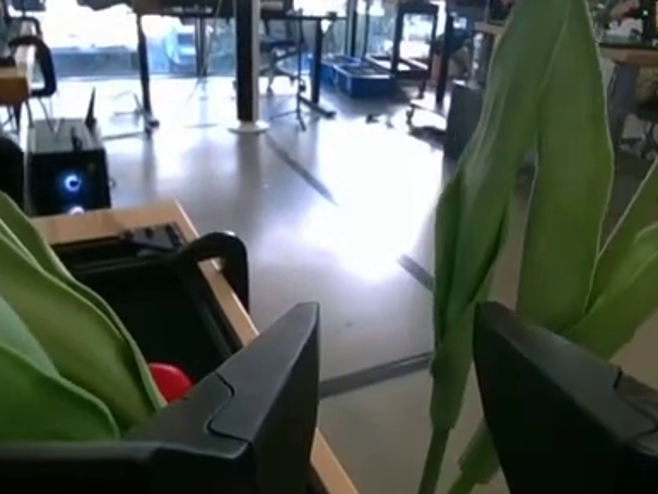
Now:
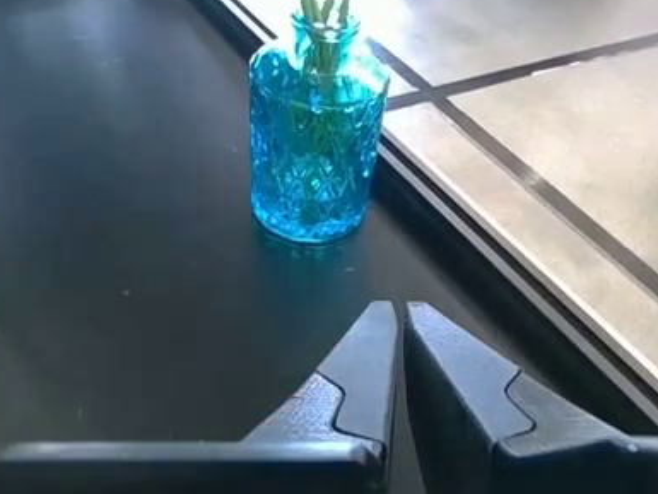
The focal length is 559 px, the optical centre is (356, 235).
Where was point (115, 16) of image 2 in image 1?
hidden
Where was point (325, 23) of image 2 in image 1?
out of view
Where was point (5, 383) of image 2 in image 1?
out of view
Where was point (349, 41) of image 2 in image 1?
out of view
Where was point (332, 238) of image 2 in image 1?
out of view
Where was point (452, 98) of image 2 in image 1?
hidden
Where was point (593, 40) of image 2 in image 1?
out of view
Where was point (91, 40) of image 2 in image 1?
hidden
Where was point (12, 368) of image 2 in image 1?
out of view
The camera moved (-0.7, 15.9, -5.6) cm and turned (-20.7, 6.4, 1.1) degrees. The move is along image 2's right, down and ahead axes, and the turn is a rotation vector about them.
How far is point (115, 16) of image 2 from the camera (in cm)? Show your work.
Match in image 1: hidden, so can't triangulate
Depth ≈ 42.9 cm
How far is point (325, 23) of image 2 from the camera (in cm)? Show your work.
Match in image 1: out of view, so can't triangulate
Depth ≈ 22.9 cm
